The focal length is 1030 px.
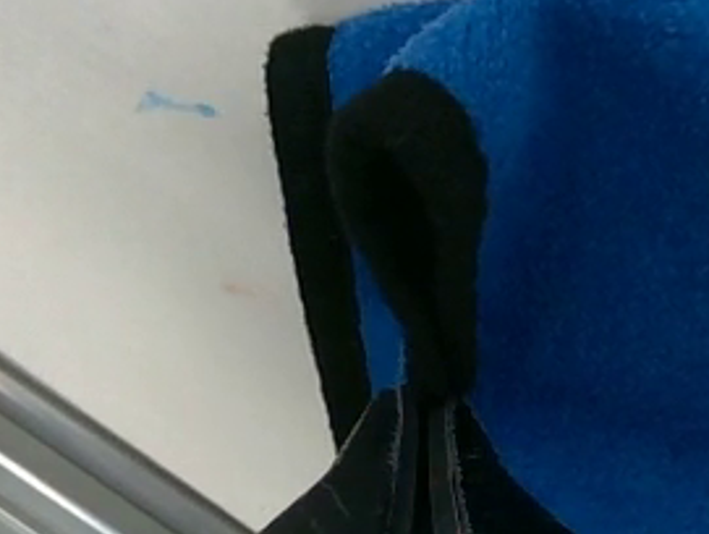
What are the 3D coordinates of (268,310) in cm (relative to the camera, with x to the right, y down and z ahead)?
(-1.6, 0.8, 19.9)

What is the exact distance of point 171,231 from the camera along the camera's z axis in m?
0.199

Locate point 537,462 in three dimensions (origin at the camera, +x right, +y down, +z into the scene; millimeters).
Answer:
(30, 31, 163)

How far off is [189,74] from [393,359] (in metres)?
0.063

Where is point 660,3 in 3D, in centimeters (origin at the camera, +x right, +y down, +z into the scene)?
(3.7, -3.2, 12.4)

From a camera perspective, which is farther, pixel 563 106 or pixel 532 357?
pixel 532 357

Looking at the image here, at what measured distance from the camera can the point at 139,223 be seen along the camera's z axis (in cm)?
20.1

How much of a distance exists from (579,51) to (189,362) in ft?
0.377

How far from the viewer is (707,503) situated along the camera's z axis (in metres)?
0.157

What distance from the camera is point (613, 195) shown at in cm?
14.0

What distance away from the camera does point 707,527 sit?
0.158m

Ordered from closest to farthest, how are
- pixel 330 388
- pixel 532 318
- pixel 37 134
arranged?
pixel 532 318, pixel 330 388, pixel 37 134

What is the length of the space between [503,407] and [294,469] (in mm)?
70

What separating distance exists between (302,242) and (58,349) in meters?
0.085

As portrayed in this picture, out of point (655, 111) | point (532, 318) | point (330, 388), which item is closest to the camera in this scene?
point (655, 111)

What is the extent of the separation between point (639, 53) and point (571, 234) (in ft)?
0.093

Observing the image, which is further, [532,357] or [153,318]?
[153,318]

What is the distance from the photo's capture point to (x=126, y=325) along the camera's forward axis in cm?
21.6

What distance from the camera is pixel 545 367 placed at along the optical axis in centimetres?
15.6

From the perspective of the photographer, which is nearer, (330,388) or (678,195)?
(678,195)

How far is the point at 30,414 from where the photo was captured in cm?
24.2

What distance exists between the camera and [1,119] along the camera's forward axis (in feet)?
0.667

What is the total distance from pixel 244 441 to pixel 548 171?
106mm
